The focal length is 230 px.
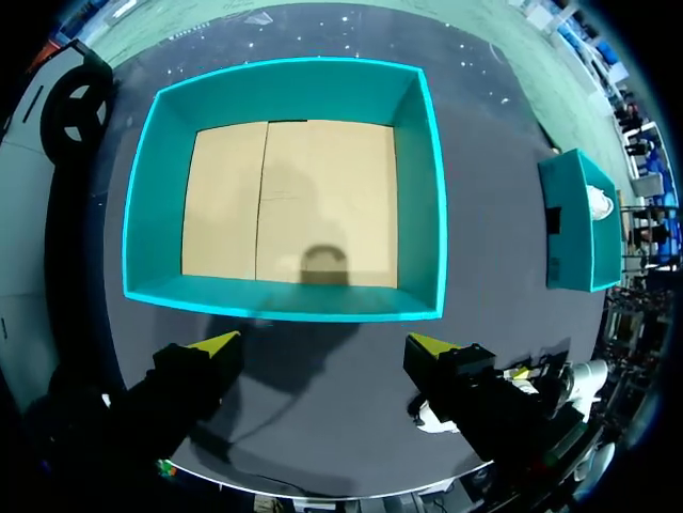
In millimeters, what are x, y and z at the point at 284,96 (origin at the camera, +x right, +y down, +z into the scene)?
(-71, -229, 262)

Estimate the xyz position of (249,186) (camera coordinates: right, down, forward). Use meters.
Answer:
(-0.132, -0.108, 0.324)

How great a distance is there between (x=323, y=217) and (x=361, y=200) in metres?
0.062

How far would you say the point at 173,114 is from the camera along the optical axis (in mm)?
235

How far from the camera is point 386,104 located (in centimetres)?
27.4

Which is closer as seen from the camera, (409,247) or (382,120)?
(409,247)

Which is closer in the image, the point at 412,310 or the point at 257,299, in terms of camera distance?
the point at 412,310

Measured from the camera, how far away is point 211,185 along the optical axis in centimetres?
32.3

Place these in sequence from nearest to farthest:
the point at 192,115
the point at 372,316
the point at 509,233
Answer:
the point at 372,316 < the point at 192,115 < the point at 509,233

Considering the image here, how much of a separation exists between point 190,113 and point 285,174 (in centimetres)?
20.4

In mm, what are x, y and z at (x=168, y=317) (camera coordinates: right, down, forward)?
(-309, 115, 326)

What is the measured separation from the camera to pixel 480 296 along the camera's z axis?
0.343 m

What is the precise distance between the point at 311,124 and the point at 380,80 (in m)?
0.140

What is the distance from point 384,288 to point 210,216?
0.293m

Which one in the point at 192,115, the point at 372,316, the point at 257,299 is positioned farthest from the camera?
the point at 192,115

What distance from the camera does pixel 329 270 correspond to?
1.077 feet

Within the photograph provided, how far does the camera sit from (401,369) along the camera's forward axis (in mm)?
340

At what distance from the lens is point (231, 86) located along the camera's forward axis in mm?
221

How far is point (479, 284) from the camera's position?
1.123ft

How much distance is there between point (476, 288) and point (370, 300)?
0.233m

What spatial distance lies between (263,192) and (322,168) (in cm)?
9.9

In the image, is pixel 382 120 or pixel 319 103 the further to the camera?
pixel 382 120

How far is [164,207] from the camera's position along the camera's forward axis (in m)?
0.269
